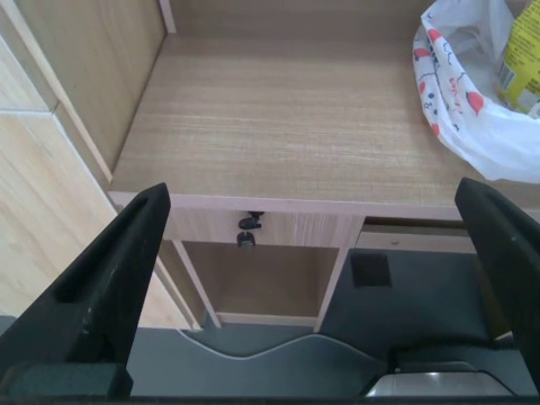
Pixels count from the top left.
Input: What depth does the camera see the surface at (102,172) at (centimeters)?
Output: 42.6 cm
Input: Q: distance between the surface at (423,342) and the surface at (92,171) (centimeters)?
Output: 92.6 cm
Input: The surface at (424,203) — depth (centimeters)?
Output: 40.9 cm
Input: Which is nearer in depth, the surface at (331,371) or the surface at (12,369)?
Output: the surface at (12,369)
